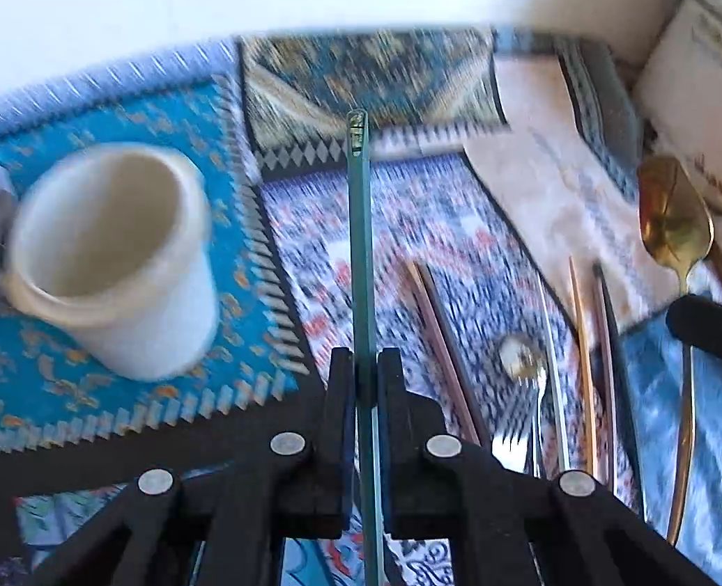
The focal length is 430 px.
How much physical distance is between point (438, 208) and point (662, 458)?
0.253m

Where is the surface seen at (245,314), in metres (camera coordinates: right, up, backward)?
(-0.067, -0.013, -0.243)

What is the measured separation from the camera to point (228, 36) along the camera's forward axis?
0.905 ft

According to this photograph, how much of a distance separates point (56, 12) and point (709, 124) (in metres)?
0.607

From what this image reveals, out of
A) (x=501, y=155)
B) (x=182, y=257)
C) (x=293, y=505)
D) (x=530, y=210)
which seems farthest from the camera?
(x=501, y=155)

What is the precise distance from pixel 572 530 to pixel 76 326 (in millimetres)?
162

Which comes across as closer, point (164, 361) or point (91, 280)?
point (91, 280)

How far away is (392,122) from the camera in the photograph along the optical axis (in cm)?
34.3

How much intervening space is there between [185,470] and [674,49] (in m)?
0.590

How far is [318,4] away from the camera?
10.93 inches

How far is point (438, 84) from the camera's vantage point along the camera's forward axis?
0.360m

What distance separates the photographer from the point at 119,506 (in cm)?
6.1

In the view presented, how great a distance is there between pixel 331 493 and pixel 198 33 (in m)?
0.323

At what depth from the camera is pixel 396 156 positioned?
0.323 meters

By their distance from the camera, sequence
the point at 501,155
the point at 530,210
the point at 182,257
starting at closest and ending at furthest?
1. the point at 182,257
2. the point at 530,210
3. the point at 501,155

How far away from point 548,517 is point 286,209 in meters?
0.253

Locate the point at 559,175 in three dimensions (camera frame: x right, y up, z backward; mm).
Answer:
(178, 102, -343)

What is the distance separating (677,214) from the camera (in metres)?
0.135

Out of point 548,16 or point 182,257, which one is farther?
point 548,16

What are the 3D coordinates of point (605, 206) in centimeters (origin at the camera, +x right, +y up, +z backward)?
(22.4, 7.5, -34.0)

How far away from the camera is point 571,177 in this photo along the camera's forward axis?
345mm

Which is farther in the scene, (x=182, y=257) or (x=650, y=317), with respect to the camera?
(x=650, y=317)

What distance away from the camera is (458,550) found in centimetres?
6.2
